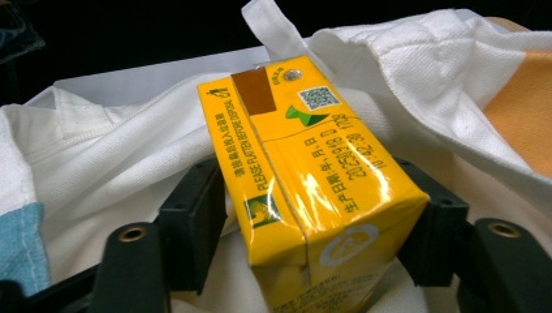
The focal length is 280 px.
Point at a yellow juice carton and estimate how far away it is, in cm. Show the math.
Pixel: (330, 202)
Edge pixels: (236, 210), (395, 162)
Size in the image = √((395 - 236)² + (210 - 162)²) = 166 px
True size ≈ 3.5 cm
Distance = focal length · true size / size in the image = 280 · 3.5 / 166 = 5.9 cm
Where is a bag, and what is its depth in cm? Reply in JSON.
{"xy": [439, 76], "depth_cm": 9.6}
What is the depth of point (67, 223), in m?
0.137
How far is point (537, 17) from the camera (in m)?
1.001
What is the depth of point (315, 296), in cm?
7.9
